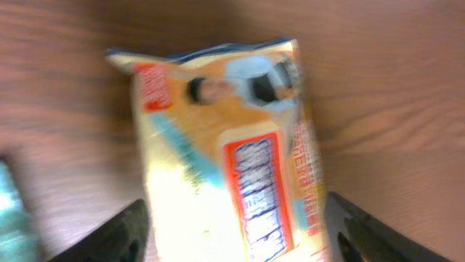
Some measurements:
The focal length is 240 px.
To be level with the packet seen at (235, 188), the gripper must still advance 3.7 cm.
